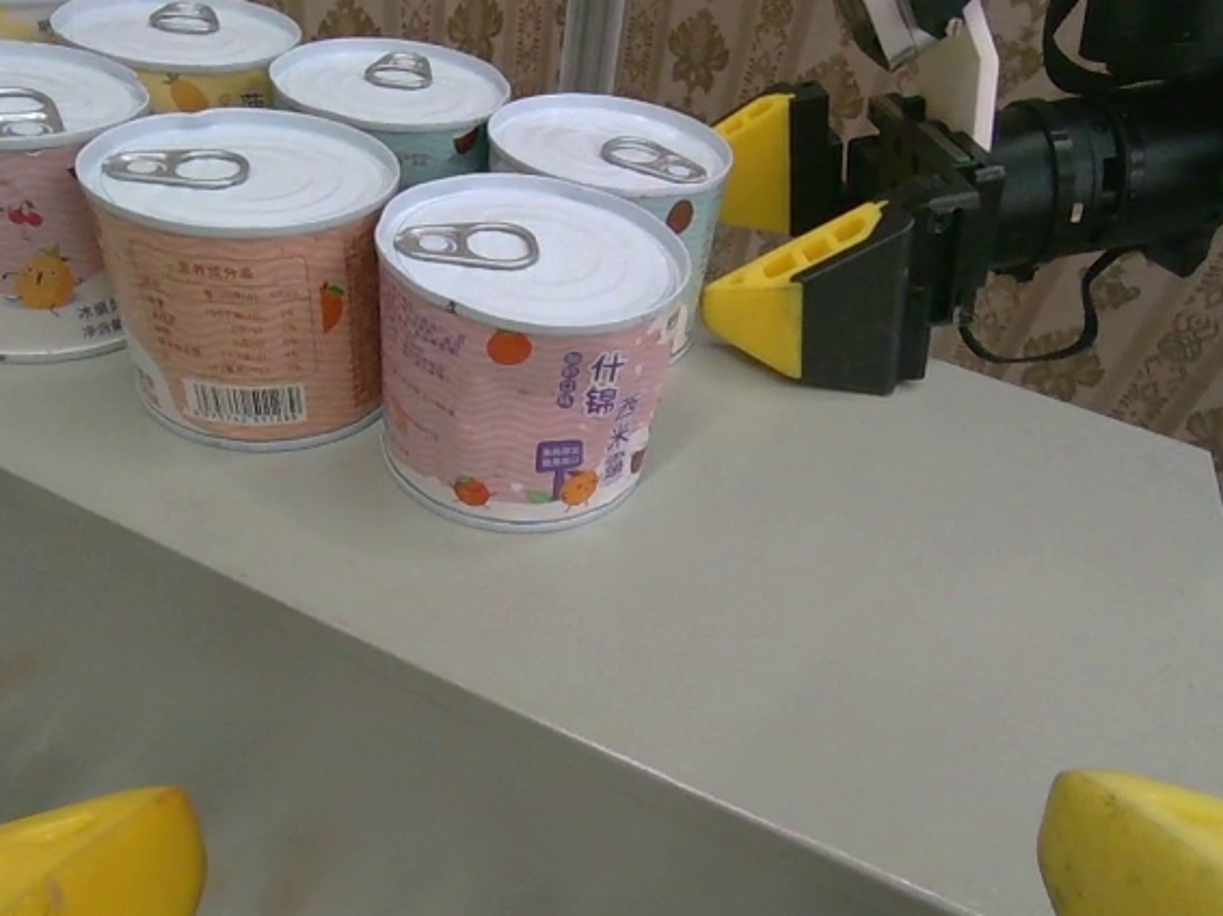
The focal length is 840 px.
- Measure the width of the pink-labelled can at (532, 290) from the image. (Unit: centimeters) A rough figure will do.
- Something like 7 cm.
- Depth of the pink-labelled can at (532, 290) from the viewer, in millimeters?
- 189 mm, roughly.
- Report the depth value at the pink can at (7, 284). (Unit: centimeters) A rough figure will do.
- That's 22 cm.
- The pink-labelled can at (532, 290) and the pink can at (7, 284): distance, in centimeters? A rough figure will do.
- Around 15 cm, point to point.
